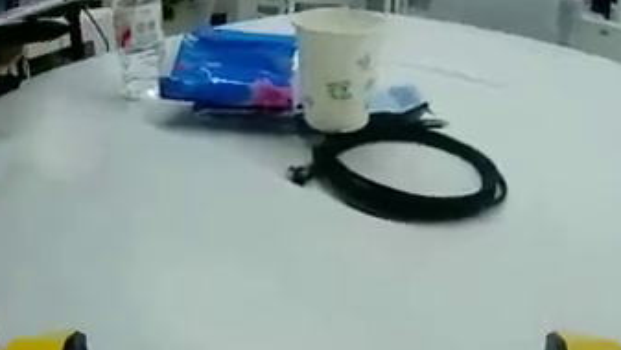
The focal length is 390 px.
If the white paper cup at (339,39) were nudged slightly to the left from the camera's view, would the white paper cup at (339,39) and the white bottle at (135,2) end up closer together or further apart?
[A] further apart
[B] closer together
Answer: B
Zoomed in at the bottom of this image and scrolling up, which of the white bottle at (135,2) or the blue packet at (225,67) comes into view first?
[A] the white bottle
[B] the blue packet
Answer: B
If every pixel's y were replaced by height minus y, which side would the white bottle at (135,2) land on, right or left?
[A] left
[B] right
Answer: A
Assuming they are the same real size, which would fill more of this camera's frame, the white bottle at (135,2) or the white paper cup at (339,39)?
[A] the white paper cup
[B] the white bottle
Answer: A
An instruction says 'move ___ from the white paper cup at (339,39) to reach the blue packet at (225,67)' in the camera's view. Which word would make it wrong, right or left?
[A] left
[B] right
Answer: B
